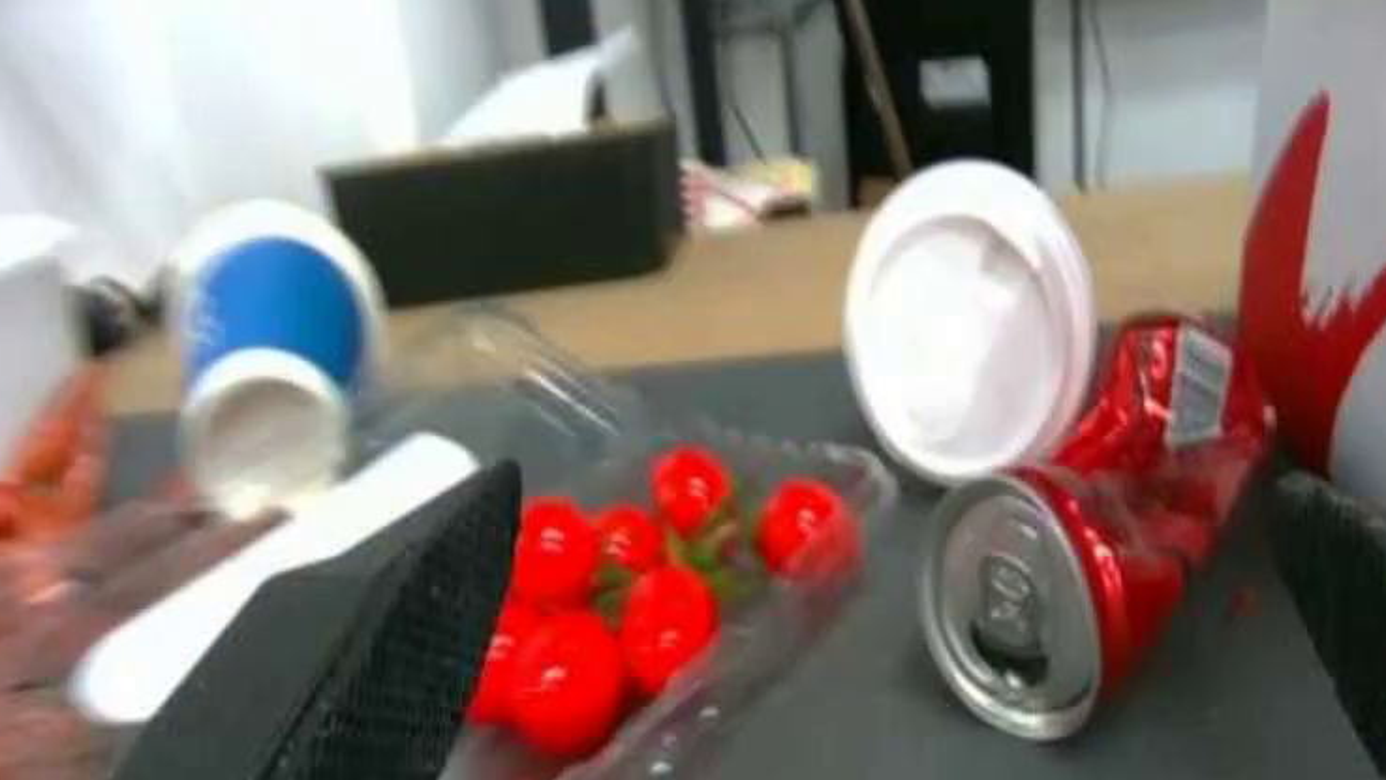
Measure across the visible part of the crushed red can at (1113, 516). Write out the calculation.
True size ≈ 13.0 cm
Endpoints: (945, 677), (1255, 381)
Size in pixels = √((1255 − 945)² + (677 − 381)²) = 429 px
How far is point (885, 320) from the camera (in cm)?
33.5
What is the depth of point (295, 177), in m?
0.709
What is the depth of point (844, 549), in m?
0.304
